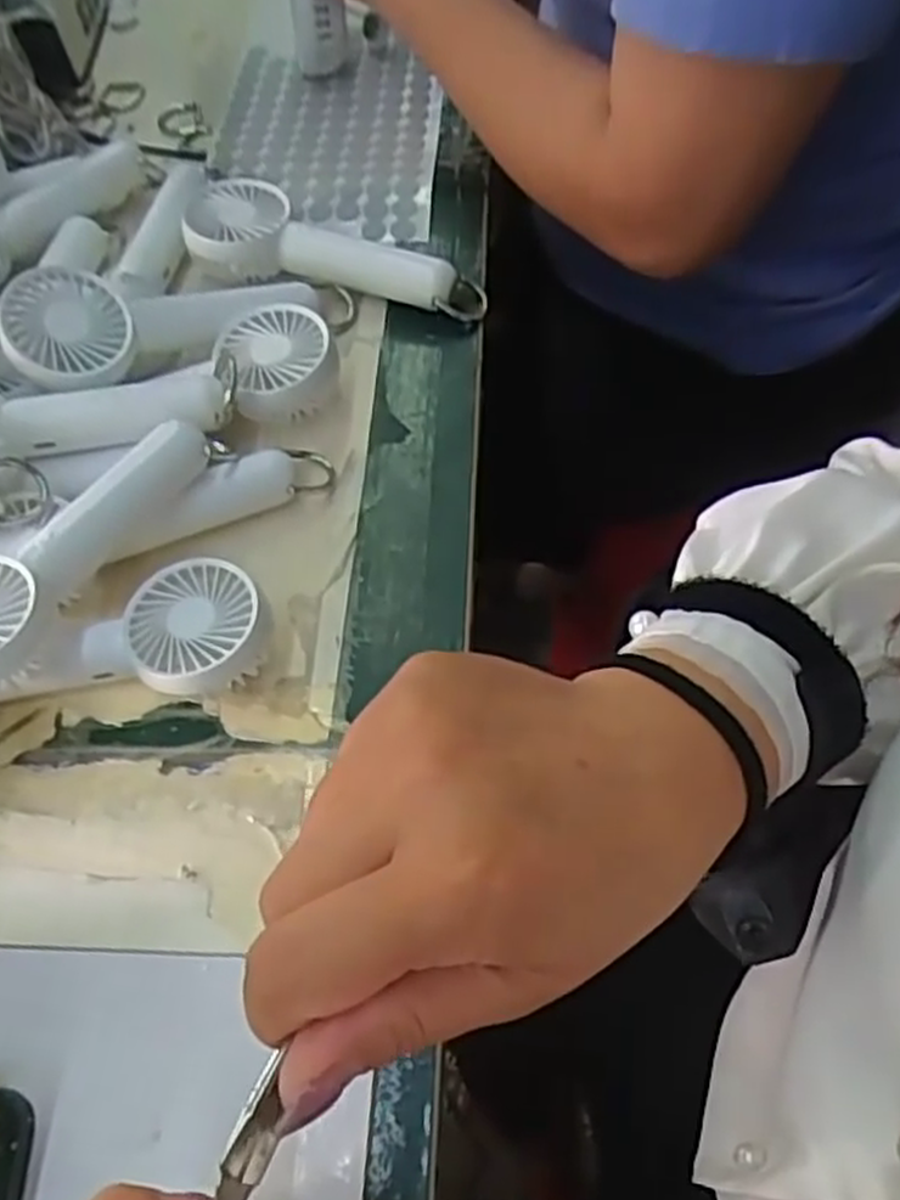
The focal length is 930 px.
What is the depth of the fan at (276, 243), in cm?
48.3
